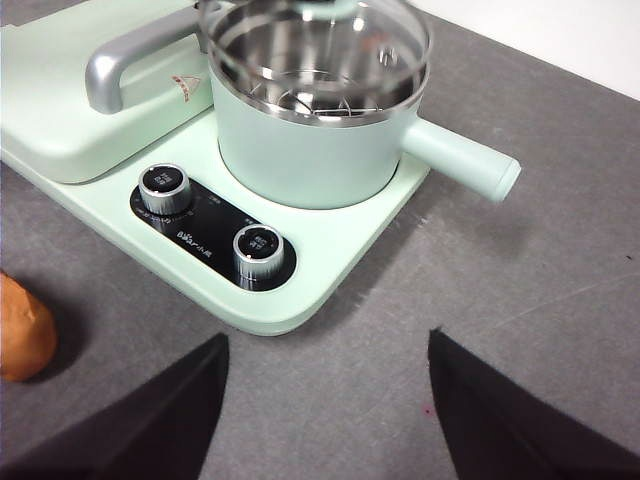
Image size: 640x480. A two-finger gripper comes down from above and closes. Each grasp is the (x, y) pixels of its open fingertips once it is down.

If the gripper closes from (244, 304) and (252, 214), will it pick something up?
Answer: No

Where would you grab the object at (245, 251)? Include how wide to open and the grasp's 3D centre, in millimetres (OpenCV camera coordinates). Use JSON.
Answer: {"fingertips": [[217, 257], [298, 258]], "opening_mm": 54, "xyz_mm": [-47, 13, 304]}

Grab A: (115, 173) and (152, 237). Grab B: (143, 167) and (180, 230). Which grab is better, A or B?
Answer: B

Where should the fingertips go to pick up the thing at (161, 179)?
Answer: [[131, 174], [201, 220]]

